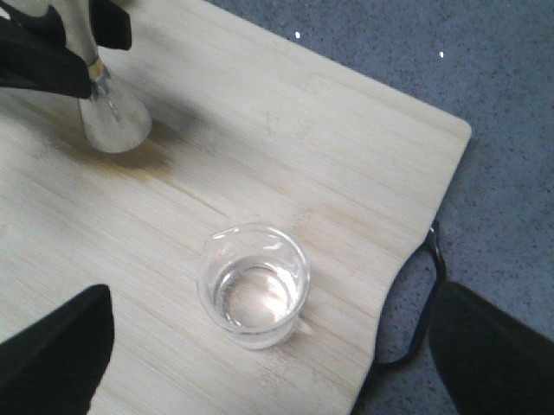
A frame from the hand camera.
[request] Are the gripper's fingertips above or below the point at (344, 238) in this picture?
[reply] In the picture, the gripper's fingertips are below the point at (344, 238).
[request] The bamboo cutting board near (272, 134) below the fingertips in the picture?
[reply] No.
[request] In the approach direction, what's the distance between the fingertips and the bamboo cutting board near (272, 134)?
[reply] Along where the gripper points, the separation between its tips and the bamboo cutting board near (272, 134) is 186 mm.
